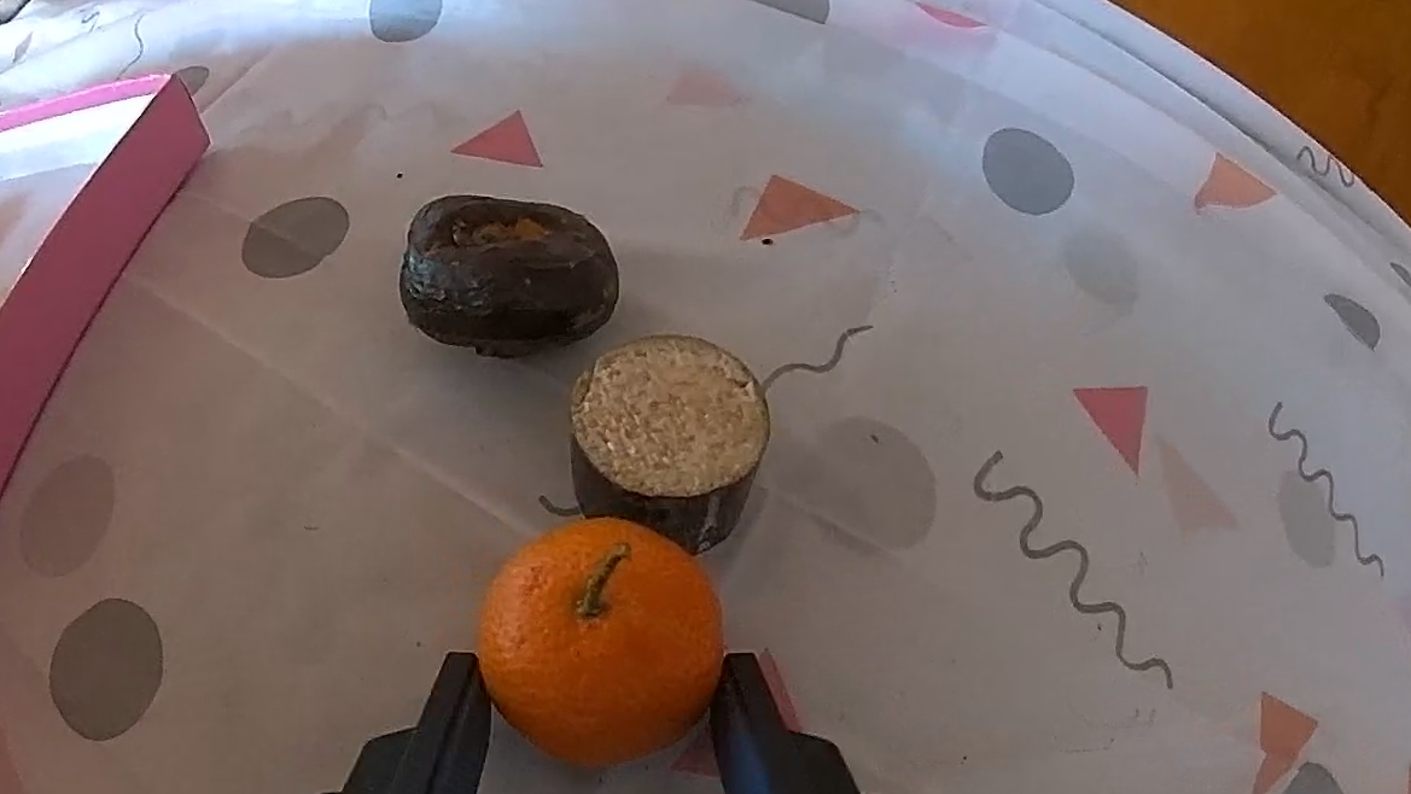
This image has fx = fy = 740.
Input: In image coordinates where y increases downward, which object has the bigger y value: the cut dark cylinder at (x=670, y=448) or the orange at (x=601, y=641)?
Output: the orange
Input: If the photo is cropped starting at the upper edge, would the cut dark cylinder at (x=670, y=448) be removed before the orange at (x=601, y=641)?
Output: yes
